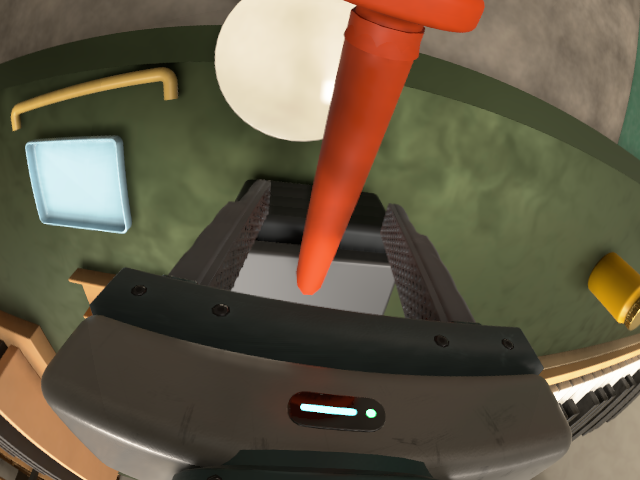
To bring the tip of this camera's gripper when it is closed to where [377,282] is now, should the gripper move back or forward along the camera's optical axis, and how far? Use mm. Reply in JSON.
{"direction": "forward", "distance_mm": 62}

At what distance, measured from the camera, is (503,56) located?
0.948 meters

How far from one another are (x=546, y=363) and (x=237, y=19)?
90.0cm

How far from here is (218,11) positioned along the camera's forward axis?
849 millimetres

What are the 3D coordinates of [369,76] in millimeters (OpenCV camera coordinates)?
(16, -54, 89)

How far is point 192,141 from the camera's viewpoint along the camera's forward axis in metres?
0.315

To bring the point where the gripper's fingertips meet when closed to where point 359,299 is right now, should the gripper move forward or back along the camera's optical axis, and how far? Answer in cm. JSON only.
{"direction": "forward", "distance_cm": 7.2}

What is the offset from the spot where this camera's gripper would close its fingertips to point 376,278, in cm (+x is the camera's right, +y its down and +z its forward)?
(4.6, 5.7, 6.0)

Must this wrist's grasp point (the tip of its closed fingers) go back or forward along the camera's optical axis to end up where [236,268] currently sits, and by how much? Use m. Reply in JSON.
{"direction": "back", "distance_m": 0.074}

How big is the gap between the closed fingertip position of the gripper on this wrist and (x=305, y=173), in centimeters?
14.8

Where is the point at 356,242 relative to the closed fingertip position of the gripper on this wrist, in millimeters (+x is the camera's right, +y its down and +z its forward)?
(28, 24, 69)

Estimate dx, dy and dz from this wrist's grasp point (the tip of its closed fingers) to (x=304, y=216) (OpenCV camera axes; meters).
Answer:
(-0.019, 0.001, 0.063)

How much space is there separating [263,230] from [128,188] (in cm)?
22.0

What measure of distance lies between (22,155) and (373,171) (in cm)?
52.3

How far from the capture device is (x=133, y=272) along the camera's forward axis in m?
0.076

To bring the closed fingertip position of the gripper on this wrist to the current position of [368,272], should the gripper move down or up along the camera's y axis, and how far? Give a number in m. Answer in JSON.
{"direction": "down", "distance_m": 0.051}

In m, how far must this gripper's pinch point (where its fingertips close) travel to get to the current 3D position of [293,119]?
0.124

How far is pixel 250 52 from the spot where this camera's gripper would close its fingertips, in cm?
17.3

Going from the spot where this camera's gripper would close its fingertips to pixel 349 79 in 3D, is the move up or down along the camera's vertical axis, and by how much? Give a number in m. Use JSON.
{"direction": "up", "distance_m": 0.033}

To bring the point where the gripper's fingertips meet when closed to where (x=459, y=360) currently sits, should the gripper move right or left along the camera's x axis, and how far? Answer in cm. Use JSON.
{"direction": "right", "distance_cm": 3.1}
